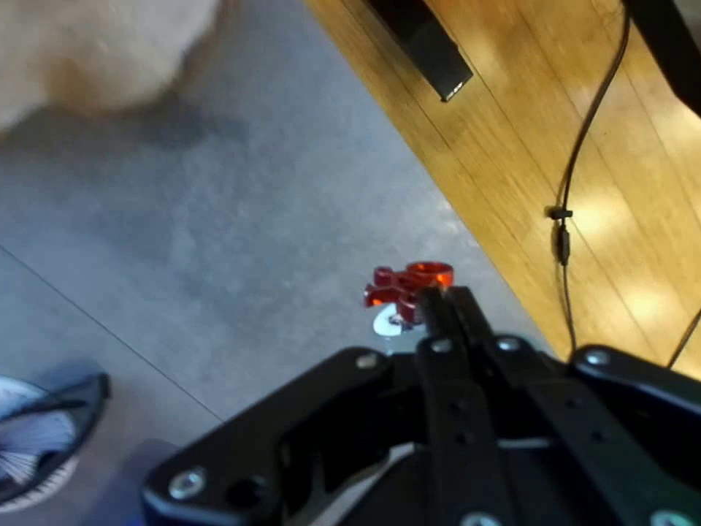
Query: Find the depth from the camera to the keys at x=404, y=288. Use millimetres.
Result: Close to 177 mm.
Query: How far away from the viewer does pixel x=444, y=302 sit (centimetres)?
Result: Estimated at 15.8 cm.
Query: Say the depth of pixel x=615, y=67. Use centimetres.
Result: About 122.2 cm.
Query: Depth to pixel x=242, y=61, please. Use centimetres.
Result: Roughly 30.6 cm from the viewpoint.
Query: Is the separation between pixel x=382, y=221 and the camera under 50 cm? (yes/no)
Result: Yes.
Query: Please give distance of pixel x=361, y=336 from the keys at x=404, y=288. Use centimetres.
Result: Looks like 21.9 cm.
